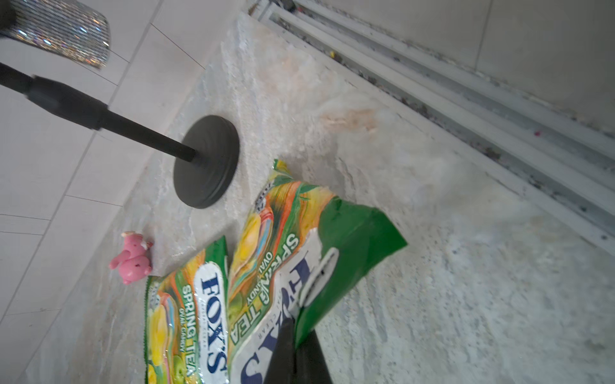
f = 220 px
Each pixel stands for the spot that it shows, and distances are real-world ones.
<question>Calculate the distance from the spot at (170, 182) to the spot at (85, 165). A rough figure will do.</question>
<answer>0.17 metres</answer>
<question>What's the camera depth reading for the spot at (85, 165)? A rough figure will do.</question>
<answer>0.36 metres</answer>
<question>Please estimate how far the spot at (294, 29) lies from the spot at (76, 292). A rough figure will do.</question>
<answer>0.62 metres</answer>
